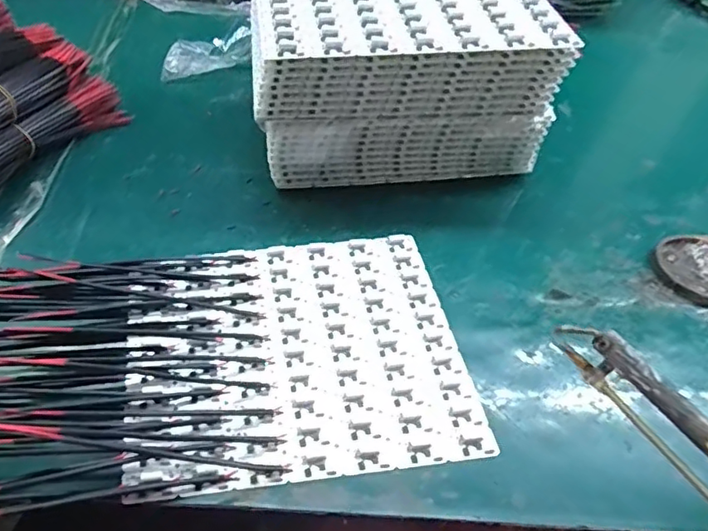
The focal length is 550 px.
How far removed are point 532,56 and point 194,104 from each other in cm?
34.5

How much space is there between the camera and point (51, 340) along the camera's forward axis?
0.379 meters

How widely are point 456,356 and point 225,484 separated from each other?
19.0cm

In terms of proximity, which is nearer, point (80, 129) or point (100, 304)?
point (100, 304)

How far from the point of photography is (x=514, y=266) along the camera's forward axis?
49.1cm

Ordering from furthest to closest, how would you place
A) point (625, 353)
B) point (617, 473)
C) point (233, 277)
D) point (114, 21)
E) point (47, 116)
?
point (114, 21)
point (47, 116)
point (233, 277)
point (617, 473)
point (625, 353)

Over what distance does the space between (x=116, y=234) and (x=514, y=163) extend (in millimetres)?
371

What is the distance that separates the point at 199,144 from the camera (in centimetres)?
54.6

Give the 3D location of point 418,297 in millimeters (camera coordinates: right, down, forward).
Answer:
(49, 26, 452)

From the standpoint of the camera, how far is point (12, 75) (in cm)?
47.2

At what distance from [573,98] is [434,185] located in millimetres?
235

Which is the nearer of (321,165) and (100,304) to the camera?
(100,304)

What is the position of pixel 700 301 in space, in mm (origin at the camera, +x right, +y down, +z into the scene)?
(271, 29, 490)

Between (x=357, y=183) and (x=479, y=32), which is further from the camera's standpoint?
(x=357, y=183)

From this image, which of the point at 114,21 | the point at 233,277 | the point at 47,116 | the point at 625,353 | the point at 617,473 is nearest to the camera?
the point at 625,353

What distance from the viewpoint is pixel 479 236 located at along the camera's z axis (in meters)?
0.512

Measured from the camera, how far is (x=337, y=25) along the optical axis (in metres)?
0.442

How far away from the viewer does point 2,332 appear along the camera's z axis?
14.82 inches

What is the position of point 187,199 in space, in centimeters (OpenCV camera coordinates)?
(-15.6, -6.2, 49.7)

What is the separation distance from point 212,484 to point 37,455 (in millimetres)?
114

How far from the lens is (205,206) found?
493 mm

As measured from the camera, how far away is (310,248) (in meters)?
0.471

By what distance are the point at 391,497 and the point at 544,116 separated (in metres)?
0.343
